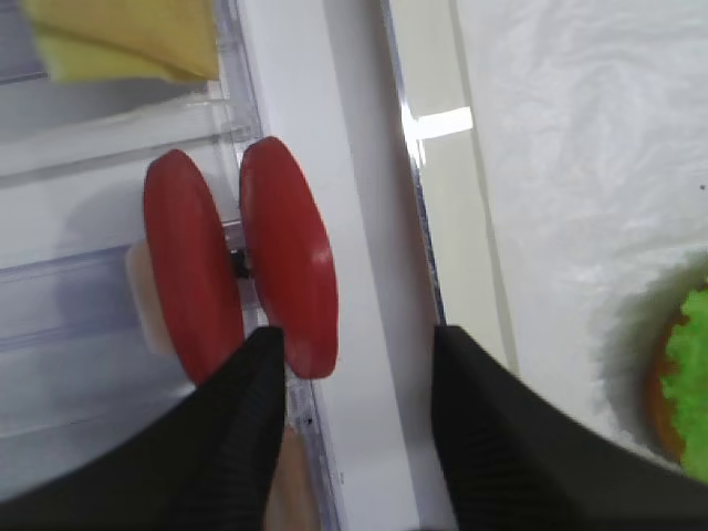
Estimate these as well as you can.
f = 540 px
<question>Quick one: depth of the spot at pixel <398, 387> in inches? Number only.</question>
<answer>9.5</answer>
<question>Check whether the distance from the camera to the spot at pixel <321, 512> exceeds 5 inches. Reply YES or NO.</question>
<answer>YES</answer>
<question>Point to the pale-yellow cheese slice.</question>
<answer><123, 38></answer>
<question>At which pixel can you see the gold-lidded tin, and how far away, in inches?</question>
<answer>no gold-lidded tin in this image</answer>
